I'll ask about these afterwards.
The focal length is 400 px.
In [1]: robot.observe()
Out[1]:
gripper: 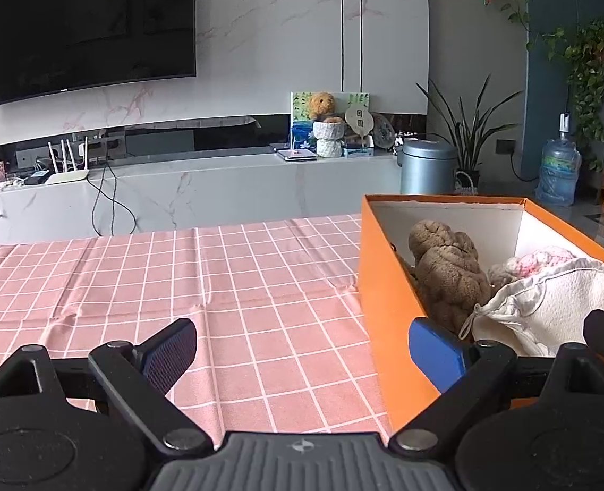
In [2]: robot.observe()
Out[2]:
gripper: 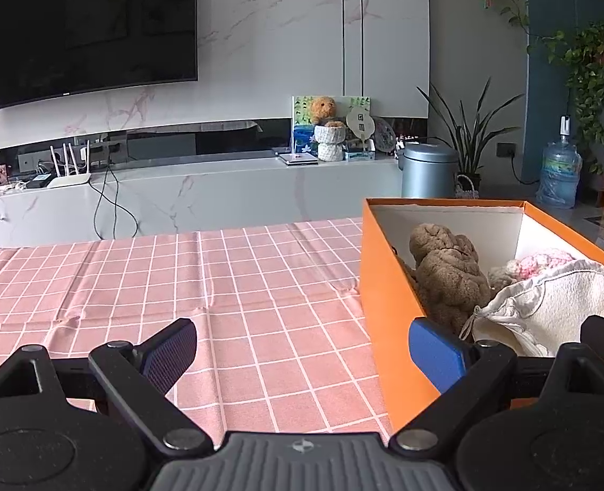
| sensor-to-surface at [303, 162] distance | 173.2cm |
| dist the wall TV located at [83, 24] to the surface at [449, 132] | 193.7cm |
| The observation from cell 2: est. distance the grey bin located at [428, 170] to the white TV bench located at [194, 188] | 97.1cm |
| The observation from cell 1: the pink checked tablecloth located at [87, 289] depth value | 46.1cm |
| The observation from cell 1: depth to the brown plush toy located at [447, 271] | 28.2cm |
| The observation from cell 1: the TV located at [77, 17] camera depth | 130.2cm |
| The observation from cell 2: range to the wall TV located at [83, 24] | 132.9cm |
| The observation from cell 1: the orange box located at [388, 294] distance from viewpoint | 29.6cm |
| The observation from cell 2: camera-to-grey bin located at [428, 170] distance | 155.4cm |
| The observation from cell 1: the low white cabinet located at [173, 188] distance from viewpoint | 155.8cm |
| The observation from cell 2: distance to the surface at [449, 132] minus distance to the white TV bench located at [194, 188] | 43.4cm |
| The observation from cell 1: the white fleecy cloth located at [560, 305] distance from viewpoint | 25.6cm |
